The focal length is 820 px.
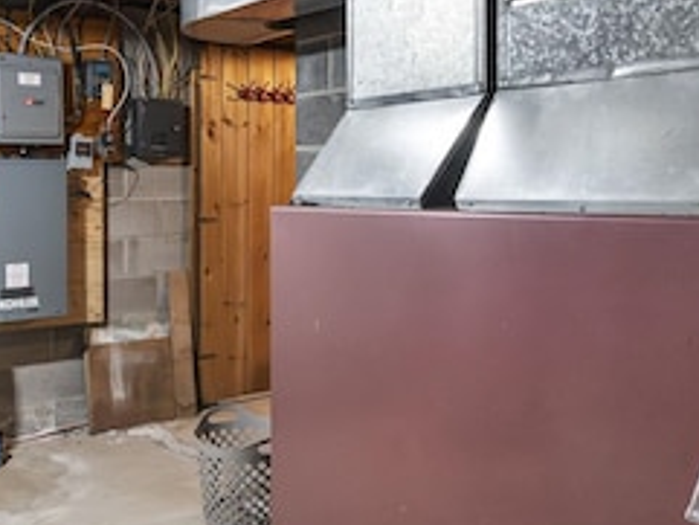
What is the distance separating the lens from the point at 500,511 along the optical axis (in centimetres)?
183

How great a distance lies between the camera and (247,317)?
15.1 ft

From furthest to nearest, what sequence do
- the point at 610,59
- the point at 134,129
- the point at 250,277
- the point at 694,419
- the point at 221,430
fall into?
the point at 250,277, the point at 134,129, the point at 221,430, the point at 610,59, the point at 694,419

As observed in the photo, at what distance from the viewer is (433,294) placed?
1915 millimetres

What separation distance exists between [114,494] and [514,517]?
1963 mm

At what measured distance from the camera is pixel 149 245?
4168 mm

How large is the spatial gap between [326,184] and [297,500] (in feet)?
2.83

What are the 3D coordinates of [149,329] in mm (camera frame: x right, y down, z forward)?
(-1052, 341, 4200)

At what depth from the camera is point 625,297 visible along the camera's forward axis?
5.24ft

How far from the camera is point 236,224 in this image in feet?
14.7

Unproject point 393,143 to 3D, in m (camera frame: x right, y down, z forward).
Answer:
(0.10, -0.32, 2.20)

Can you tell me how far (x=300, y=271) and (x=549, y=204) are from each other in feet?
2.35

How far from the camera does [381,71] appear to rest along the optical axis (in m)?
2.32

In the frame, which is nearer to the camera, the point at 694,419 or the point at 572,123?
the point at 694,419

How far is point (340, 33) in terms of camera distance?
330 cm

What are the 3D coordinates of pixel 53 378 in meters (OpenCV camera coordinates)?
(-1.45, 0.56, 3.89)

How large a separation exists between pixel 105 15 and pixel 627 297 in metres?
3.10

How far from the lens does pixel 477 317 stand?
1.83 metres

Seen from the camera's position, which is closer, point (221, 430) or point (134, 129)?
point (221, 430)

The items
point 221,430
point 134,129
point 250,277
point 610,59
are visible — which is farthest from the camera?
point 250,277

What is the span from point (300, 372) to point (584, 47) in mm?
1076

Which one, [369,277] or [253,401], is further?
[253,401]

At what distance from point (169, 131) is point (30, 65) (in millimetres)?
804
